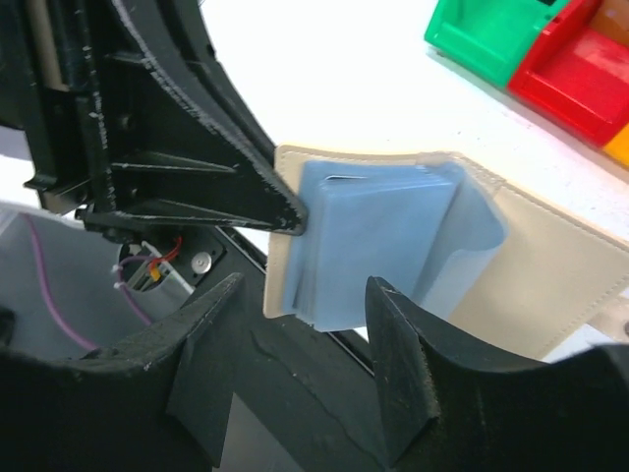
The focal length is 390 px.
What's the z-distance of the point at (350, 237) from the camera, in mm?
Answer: 165
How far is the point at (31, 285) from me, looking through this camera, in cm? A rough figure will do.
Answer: 61
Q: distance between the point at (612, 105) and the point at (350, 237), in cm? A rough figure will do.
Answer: 43
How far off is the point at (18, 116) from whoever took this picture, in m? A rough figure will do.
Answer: 0.15
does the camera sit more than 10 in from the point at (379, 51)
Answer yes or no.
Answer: yes
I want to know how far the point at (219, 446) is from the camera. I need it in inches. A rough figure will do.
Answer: 4
